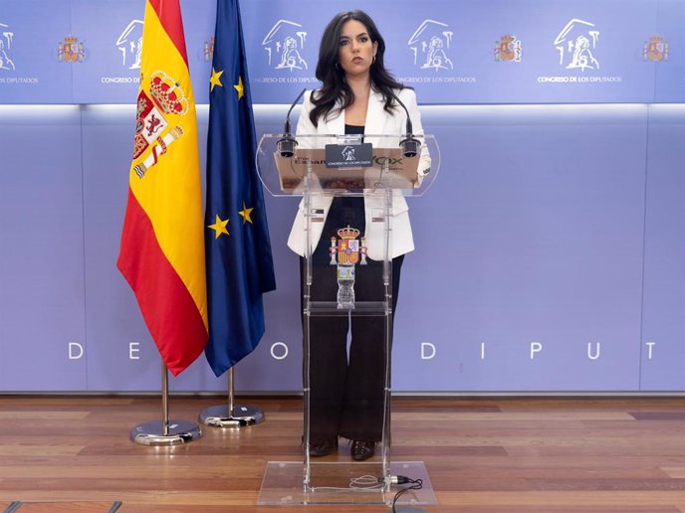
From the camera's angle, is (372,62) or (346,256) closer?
(346,256)

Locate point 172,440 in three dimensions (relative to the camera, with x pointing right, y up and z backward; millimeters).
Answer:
(-748, -813, -2725)

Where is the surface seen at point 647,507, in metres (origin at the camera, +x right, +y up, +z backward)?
(1.05, -0.86, -2.12)

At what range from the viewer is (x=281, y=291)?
336 cm

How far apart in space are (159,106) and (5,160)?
1.22 meters

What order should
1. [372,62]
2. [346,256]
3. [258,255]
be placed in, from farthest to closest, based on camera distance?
1. [258,255]
2. [372,62]
3. [346,256]

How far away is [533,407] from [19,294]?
2824 mm

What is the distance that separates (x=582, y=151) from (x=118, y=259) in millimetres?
2428

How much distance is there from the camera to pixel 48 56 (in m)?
3.22

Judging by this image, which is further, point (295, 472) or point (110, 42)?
point (110, 42)

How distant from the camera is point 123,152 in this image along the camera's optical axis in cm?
332

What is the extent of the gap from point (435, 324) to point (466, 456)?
3.03 feet

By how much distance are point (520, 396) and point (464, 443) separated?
0.81 metres

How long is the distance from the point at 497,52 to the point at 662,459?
2.08 m

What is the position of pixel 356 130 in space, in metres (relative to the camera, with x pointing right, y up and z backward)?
(0.06, 0.50, -2.48)

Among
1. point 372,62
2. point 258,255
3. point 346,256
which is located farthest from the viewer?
point 258,255

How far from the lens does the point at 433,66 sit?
322 cm

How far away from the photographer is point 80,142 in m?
3.33

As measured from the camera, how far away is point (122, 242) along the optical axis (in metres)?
2.77

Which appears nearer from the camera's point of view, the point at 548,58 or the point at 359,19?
the point at 359,19

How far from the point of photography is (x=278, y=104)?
3.26 m

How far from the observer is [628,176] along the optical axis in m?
3.32

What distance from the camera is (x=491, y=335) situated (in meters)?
3.38
